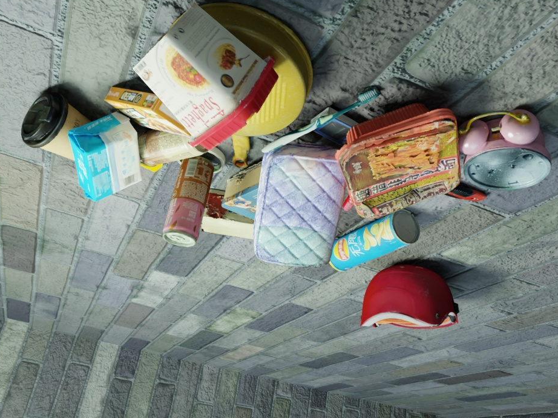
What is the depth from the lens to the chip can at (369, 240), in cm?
110.6
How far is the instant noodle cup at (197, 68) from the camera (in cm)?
62.8
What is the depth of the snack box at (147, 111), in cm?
79.4
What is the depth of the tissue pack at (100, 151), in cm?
86.6
